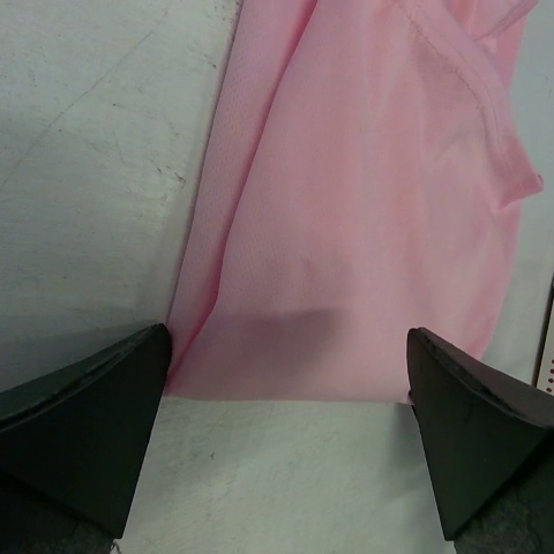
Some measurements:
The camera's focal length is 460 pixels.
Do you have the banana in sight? no
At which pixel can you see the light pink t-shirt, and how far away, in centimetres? x=362, y=208, 18.7cm
